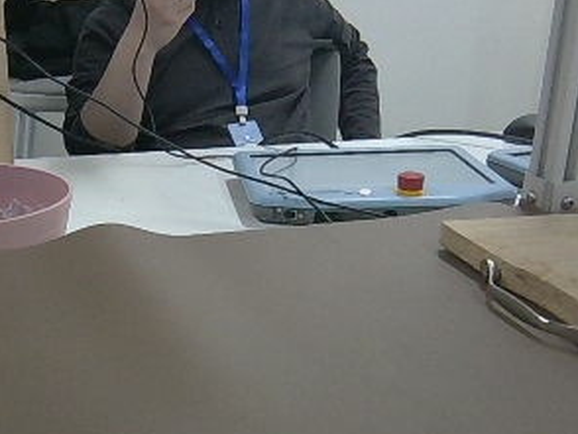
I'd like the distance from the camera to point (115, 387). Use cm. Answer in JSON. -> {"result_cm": 40.8}
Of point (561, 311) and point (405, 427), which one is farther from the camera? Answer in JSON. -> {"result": "point (561, 311)"}
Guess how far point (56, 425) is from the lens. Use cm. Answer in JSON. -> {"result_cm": 37.3}
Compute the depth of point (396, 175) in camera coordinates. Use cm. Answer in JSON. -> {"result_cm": 108.4}
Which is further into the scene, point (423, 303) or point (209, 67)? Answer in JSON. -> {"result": "point (209, 67)"}
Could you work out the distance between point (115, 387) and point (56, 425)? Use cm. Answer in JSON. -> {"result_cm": 4.1}
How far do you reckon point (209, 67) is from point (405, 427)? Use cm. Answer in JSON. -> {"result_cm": 130.1}
